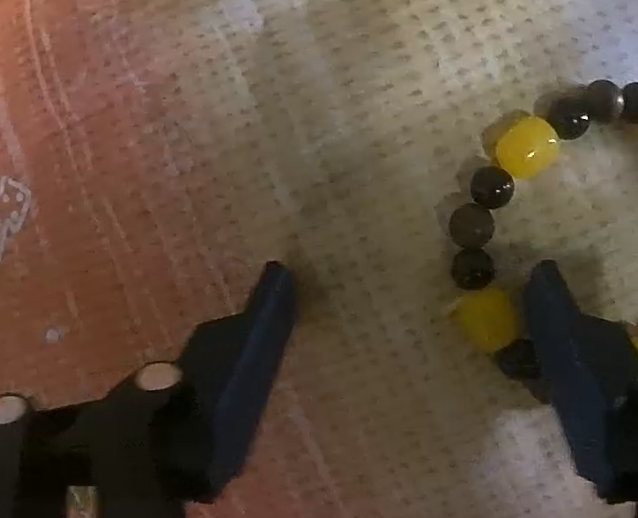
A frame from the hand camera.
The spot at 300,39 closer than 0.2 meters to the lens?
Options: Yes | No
Yes
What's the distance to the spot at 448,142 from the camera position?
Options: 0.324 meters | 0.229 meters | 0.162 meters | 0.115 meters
0.115 meters
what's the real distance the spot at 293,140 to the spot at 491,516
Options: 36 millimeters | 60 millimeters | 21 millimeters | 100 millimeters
100 millimeters
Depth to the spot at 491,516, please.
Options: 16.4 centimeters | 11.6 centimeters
11.6 centimeters
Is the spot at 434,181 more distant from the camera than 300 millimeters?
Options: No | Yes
No
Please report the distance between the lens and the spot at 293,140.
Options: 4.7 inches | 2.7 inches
4.7 inches
